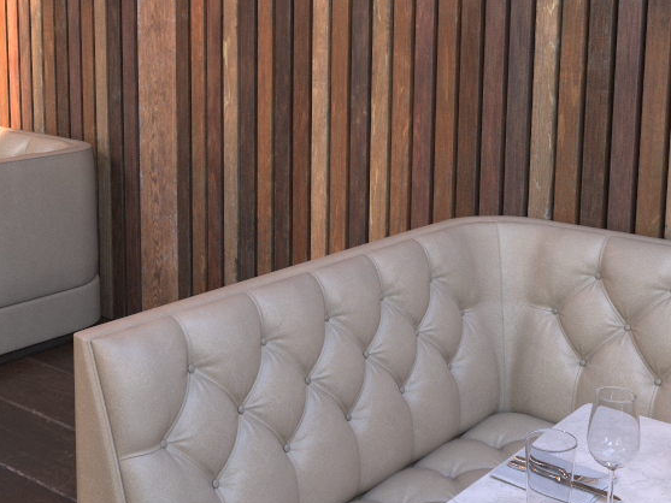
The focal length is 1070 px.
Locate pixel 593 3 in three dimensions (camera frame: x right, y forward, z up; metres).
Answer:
(0.81, 3.26, 0.78)

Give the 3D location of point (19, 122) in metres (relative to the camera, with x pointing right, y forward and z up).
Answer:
(-1.56, 5.32, 0.64)

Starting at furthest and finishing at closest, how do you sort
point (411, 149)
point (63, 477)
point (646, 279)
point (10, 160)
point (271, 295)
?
point (10, 160), point (411, 149), point (63, 477), point (646, 279), point (271, 295)

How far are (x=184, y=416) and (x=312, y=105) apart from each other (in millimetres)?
1916

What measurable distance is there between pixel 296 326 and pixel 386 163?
1.35 m

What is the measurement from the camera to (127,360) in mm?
2321

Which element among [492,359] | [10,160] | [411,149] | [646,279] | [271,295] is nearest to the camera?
[271,295]

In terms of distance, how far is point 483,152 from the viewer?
3.63 m

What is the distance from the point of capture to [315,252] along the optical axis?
13.9 feet

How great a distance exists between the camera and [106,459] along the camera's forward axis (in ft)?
7.69

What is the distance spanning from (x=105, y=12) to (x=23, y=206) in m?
0.97

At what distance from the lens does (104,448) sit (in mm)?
2342

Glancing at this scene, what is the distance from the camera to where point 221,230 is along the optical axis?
4.54 m

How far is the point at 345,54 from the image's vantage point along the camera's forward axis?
12.9 feet

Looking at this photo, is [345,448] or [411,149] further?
[411,149]

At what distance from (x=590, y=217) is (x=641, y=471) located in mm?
1410

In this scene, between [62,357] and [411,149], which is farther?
[62,357]

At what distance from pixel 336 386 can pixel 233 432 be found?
1.23ft

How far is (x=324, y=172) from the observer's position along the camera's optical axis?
411 centimetres

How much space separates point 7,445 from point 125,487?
5.40ft

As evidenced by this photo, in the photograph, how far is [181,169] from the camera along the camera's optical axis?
4.63 m

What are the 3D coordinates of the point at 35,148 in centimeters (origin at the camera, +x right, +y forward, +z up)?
(-137, 493, 48)

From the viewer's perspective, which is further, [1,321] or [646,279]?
[1,321]
